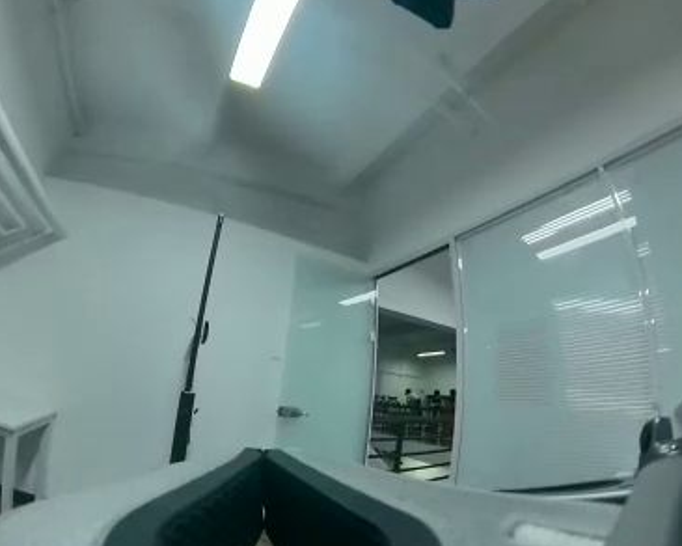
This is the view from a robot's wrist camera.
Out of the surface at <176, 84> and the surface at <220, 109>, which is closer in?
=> Looks like the surface at <176, 84>.
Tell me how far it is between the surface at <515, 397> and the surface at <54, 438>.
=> Close to 2.99 meters.
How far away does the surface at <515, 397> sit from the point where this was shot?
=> Somewhere near 1.53 meters.
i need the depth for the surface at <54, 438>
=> Looks like 1.03 meters.
